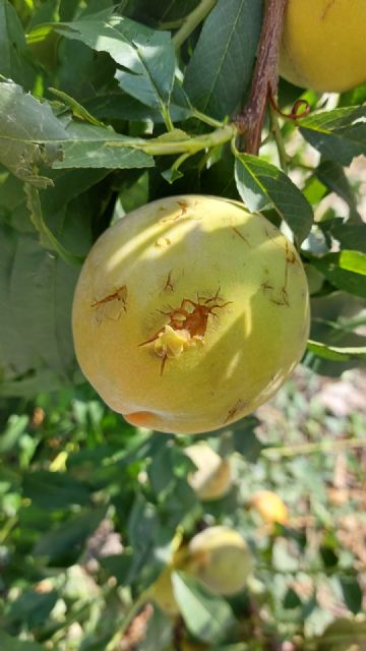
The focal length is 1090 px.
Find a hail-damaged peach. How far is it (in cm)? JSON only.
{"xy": [190, 313], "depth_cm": 29.9}
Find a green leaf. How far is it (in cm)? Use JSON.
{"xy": [130, 54], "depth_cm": 33.3}
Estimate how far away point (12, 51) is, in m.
0.347
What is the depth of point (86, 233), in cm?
38.3
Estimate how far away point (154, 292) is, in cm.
30.0
